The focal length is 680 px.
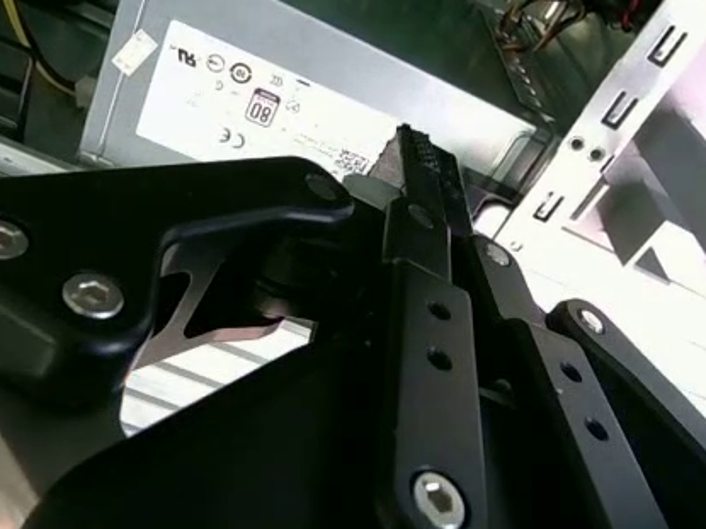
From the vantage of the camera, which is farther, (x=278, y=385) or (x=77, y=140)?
(x=77, y=140)

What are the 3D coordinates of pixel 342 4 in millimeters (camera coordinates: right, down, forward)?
(-3, -88, 223)

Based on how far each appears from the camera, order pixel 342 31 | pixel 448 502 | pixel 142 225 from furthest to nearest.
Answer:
pixel 342 31 → pixel 142 225 → pixel 448 502

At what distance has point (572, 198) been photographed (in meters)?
0.212

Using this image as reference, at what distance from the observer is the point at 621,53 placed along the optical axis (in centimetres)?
19.1

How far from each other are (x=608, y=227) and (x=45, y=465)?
386mm

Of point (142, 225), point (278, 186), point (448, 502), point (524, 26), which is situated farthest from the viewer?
point (524, 26)

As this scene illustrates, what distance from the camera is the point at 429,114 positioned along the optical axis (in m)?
0.212

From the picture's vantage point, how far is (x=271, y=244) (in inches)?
4.28

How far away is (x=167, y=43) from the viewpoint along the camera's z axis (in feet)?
0.668

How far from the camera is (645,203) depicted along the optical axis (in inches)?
14.98

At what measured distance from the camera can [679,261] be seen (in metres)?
0.422

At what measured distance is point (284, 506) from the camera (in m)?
0.069

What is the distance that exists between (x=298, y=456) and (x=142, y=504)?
0.059 feet

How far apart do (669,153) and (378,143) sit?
0.210 meters

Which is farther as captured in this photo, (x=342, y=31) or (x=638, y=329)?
(x=638, y=329)

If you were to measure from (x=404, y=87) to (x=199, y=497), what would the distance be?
0.165 m

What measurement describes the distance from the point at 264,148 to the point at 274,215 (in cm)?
12.3

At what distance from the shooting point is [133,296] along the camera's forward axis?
0.079 metres

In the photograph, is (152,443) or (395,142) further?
(395,142)

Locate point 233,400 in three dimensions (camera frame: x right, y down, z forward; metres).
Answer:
(-0.014, 0.015, 0.078)

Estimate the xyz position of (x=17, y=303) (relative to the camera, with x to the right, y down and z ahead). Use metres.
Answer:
(-0.035, 0.004, 0.072)

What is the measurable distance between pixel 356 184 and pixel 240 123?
96 mm
